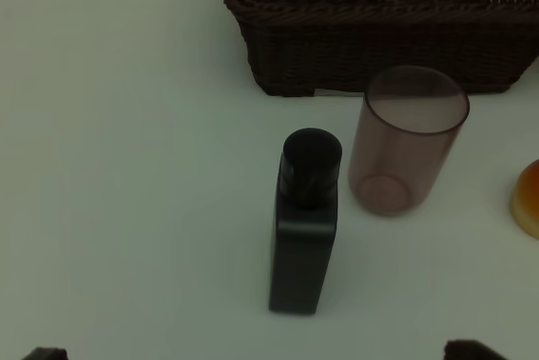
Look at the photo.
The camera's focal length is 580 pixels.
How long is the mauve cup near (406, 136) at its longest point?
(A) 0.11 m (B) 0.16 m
A
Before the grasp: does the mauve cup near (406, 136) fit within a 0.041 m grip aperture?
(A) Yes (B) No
B
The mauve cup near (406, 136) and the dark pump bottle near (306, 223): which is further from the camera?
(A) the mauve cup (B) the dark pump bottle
A
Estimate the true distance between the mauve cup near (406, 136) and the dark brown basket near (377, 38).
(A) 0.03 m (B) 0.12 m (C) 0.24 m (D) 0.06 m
B
